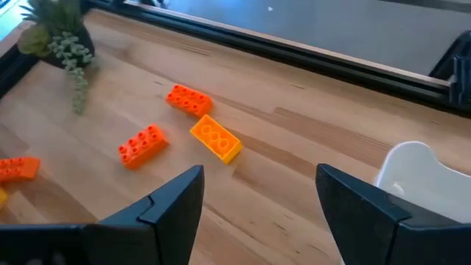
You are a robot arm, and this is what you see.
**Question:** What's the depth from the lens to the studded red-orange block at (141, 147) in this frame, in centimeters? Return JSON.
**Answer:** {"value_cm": 32.6}

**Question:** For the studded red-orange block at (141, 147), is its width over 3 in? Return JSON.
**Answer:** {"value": false}

